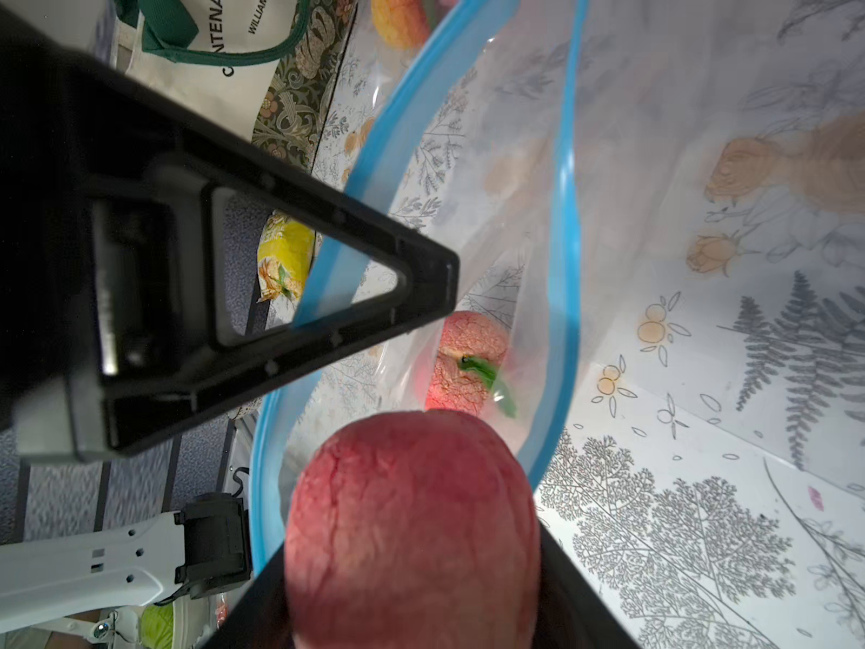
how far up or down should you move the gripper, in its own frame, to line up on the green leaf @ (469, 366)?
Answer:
Down: 0.043 meters
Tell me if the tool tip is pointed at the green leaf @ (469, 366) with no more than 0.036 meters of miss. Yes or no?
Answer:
No
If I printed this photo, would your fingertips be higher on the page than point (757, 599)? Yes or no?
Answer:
Yes
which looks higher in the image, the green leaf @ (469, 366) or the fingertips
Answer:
The green leaf @ (469, 366)
